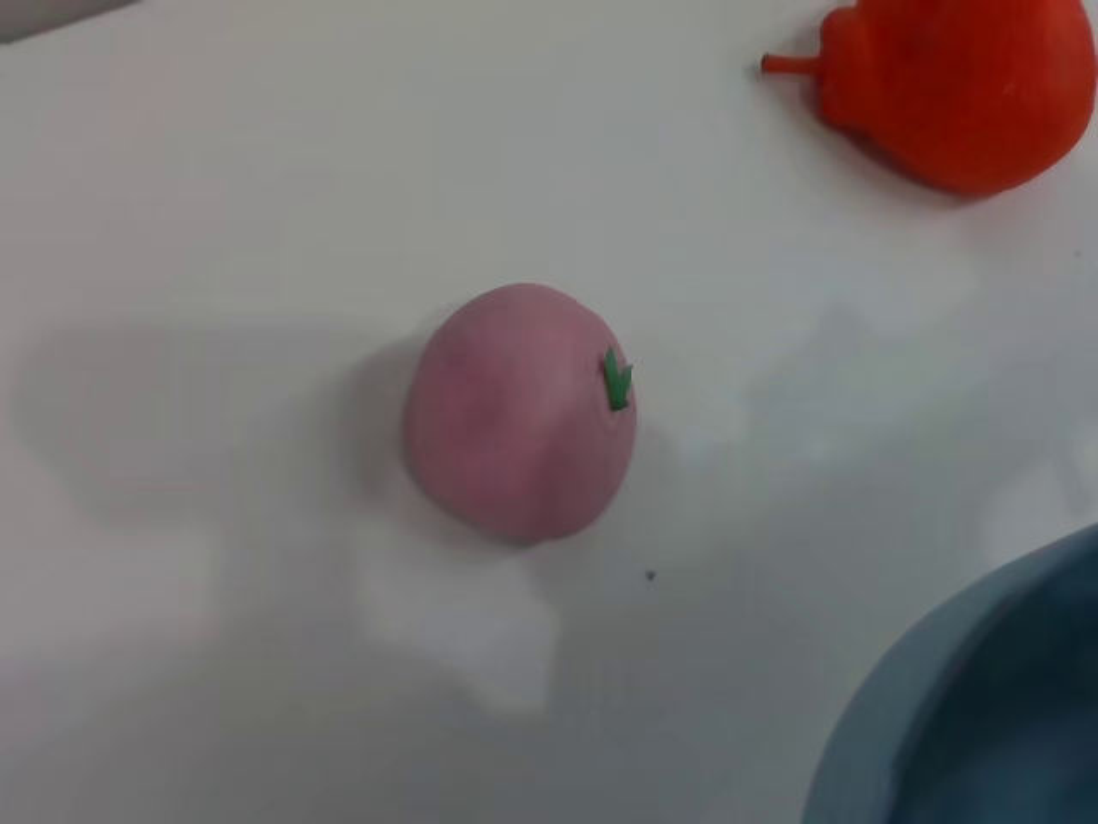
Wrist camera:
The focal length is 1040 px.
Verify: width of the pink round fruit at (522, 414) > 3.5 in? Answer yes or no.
no
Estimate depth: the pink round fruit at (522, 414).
237 mm
